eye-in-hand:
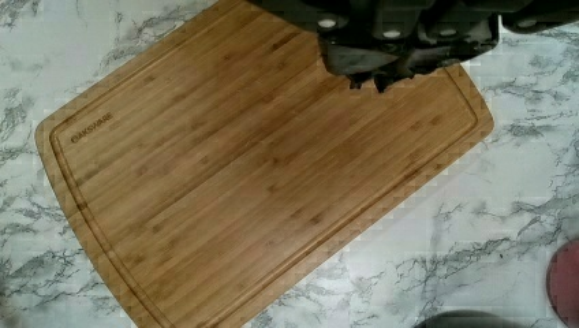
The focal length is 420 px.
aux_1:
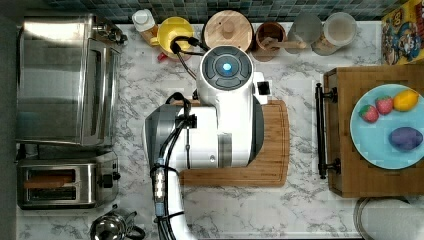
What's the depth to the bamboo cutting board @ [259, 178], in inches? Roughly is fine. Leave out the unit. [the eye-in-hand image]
17
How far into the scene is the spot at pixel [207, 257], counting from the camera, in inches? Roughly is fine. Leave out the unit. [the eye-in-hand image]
16
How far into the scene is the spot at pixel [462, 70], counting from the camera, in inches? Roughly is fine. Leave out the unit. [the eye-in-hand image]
17
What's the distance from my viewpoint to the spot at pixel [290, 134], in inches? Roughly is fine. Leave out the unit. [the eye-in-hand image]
17
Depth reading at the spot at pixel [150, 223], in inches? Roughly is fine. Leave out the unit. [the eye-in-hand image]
17
